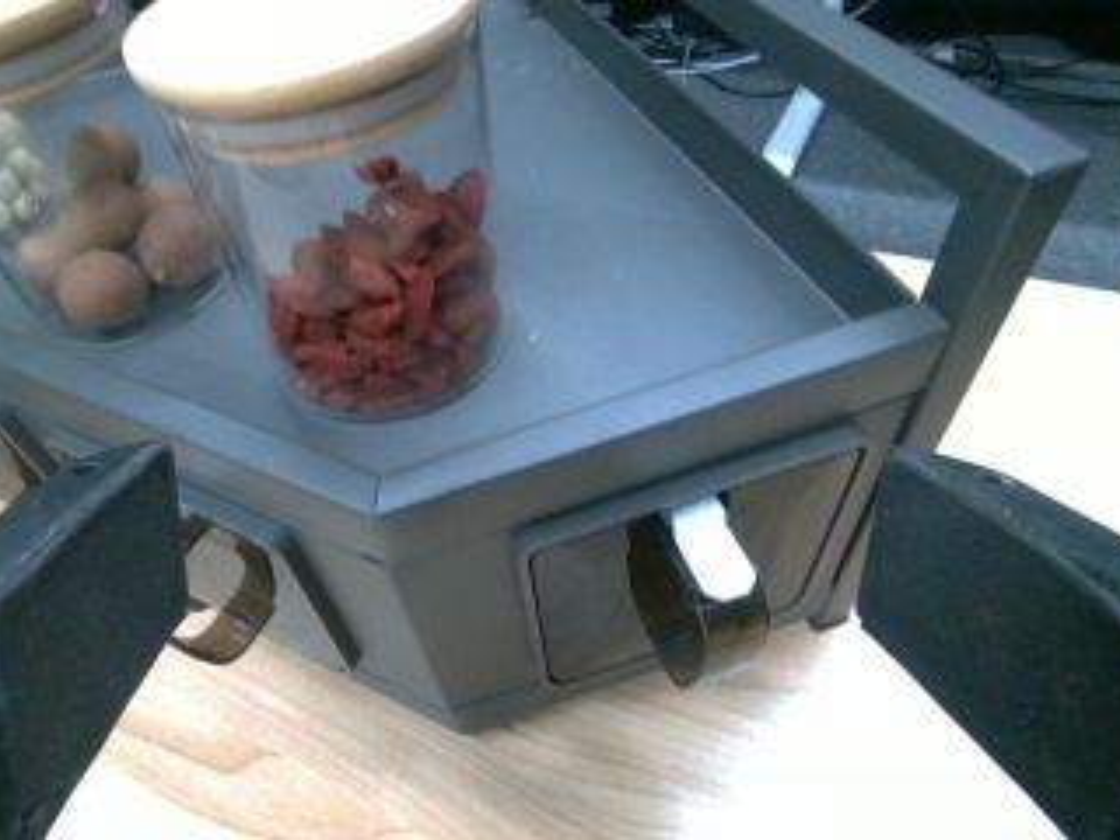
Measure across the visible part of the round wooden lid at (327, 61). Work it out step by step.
Physical span ~ 5.5 cm
Edge pixels: (127, 61), (439, 61)
Apparent span = 439 - 127 = 312 px
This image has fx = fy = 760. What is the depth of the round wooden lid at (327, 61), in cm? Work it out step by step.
Distance = focal length * physical span / apparent span = 760 * 5.5 / 312 = 13.4 cm
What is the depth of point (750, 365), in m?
0.15
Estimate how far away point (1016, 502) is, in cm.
7.5
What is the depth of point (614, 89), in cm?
27.2
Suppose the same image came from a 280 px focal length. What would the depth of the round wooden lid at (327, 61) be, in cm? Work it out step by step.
Distance = focal length * physical span / apparent span = 280 * 5.5 / 312 = 4.9 cm
